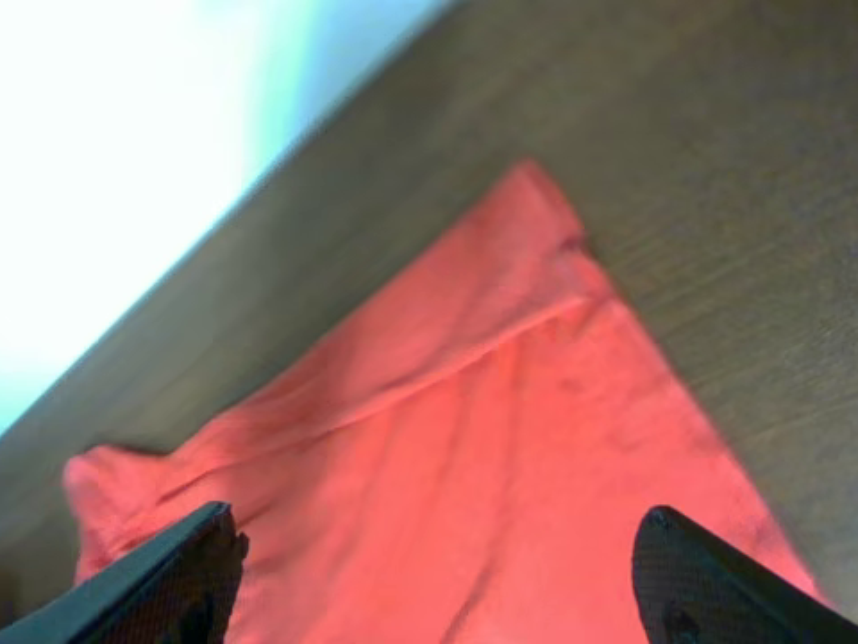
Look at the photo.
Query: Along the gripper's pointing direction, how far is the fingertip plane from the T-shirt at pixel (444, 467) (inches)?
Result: About 9.7 inches.
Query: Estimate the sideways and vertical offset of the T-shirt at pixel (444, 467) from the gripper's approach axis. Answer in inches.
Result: Right by 0.1 inches, down by 7.3 inches.
